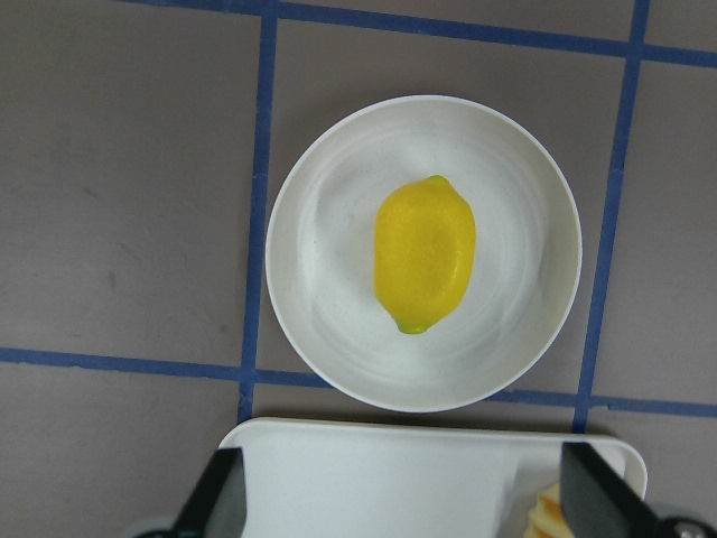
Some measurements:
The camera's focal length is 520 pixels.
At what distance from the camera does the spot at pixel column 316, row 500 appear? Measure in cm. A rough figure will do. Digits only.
37

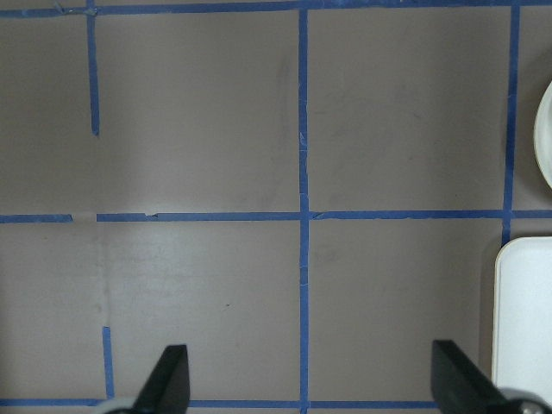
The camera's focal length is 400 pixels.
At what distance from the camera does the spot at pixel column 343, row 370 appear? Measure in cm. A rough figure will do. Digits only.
50

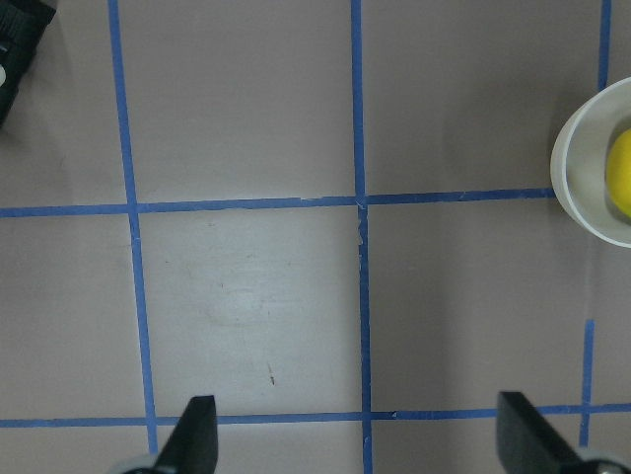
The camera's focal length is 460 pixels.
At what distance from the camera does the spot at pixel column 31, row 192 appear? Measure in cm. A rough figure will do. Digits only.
48

